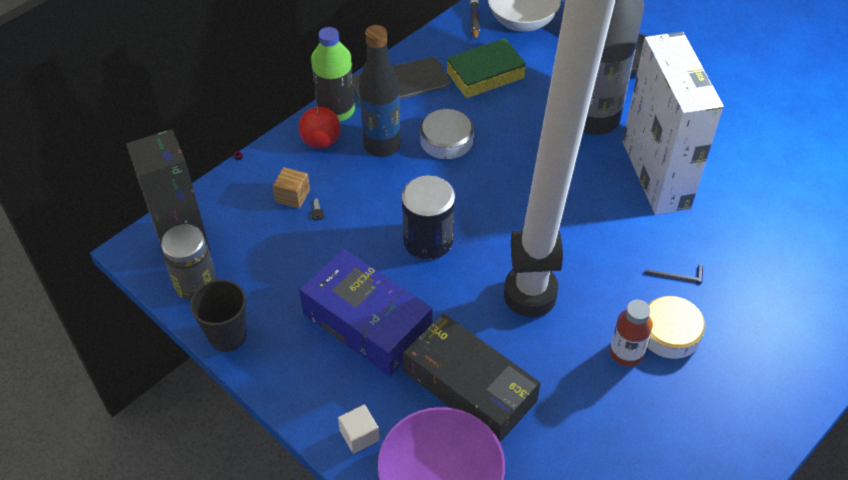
### Along the viewing direction, how far away is the sponge at column 486, row 67, in feet? Roughly is fine.
6

### What's farther from the viewpoint: the cup at column 218, row 309 or the bowl at column 524, row 13?
bowl

### Give the depth of the cube at column 291, row 187 relative to the camera. Give it in feet. Roughly is fine.
5

### Is the point at column 297, row 469 set back farther from the camera than the point at column 182, row 37? Answer yes or no.
yes

### From the camera's point of view, is the point at column 351, row 318 or the point at column 347, row 165 farther away?
point at column 347, row 165

### Check if the point at column 439, row 257 is closer to camera than the point at column 156, row 336. Answer yes or no.
yes

### How far is the bowl at column 524, row 13 located from the cube at column 291, row 187, in feet? Roughly is fine.
2

